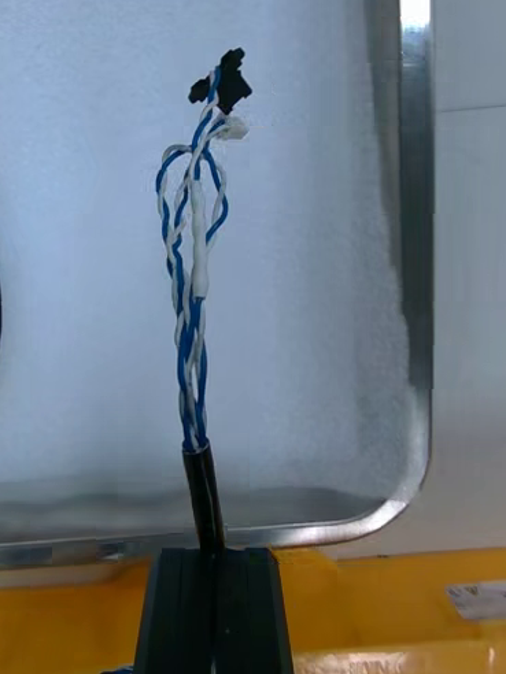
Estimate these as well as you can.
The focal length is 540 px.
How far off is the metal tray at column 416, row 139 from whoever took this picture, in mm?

184 mm.

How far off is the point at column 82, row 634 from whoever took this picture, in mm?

227 mm.

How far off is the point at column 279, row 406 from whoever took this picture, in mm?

237 mm.

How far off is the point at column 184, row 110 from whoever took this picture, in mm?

199 mm.

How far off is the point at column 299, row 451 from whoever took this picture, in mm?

243 mm.

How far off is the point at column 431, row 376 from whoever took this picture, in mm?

208 mm.

